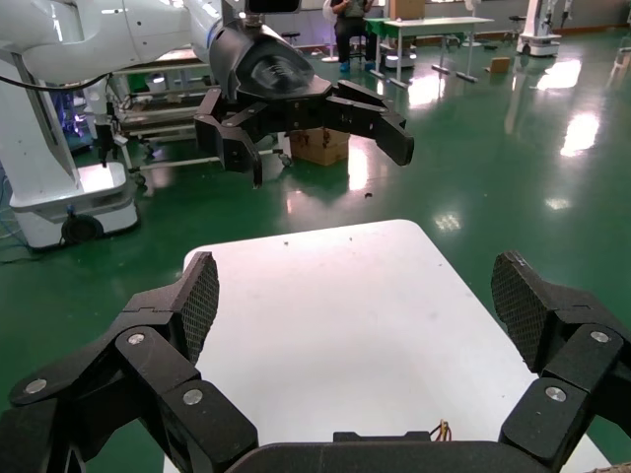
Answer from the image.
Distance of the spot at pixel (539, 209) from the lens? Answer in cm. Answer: 257 centimeters.
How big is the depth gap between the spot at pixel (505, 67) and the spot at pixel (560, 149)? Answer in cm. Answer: 233 centimeters.
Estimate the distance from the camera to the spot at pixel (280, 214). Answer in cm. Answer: 270 centimeters.
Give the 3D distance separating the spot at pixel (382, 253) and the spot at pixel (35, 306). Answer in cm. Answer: 188 centimeters.
